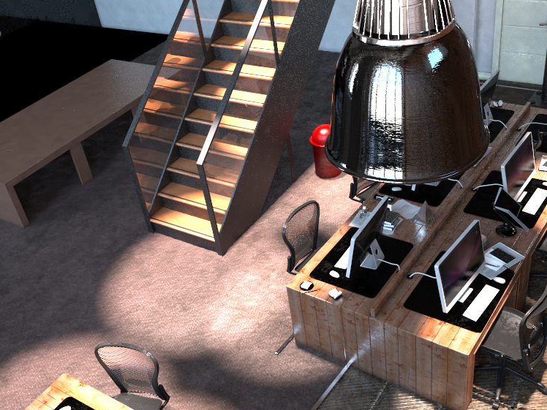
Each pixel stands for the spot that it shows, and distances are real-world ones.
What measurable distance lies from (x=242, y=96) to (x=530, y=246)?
3.43 metres

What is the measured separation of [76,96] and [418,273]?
675 cm

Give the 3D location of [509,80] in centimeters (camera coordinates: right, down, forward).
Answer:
(370, -195, 1031)

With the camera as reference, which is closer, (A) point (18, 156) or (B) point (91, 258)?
(B) point (91, 258)

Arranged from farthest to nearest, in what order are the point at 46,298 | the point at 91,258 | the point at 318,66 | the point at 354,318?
the point at 318,66 → the point at 91,258 → the point at 46,298 → the point at 354,318

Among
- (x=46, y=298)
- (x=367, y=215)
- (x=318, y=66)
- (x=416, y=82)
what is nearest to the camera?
(x=416, y=82)

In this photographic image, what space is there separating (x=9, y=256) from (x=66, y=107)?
9.30 feet

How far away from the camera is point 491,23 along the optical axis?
9979 millimetres

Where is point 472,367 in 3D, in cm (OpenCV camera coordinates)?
(163, 133, 533)

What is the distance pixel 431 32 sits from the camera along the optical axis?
5.06ft

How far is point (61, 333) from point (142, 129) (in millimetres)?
2536

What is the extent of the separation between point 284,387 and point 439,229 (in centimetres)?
214

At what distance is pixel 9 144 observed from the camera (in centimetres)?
926

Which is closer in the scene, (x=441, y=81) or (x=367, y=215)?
(x=441, y=81)

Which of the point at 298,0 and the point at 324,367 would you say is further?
the point at 298,0

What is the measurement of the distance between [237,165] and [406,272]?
257cm

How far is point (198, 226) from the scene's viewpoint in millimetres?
7881

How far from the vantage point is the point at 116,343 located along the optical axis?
522cm

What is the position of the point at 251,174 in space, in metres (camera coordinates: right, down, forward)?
(-0.26, -0.37, 7.85)

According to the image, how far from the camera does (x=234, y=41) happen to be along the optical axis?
838 cm

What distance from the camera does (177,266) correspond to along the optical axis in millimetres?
7632

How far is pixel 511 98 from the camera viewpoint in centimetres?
987

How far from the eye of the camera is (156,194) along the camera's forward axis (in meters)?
8.19
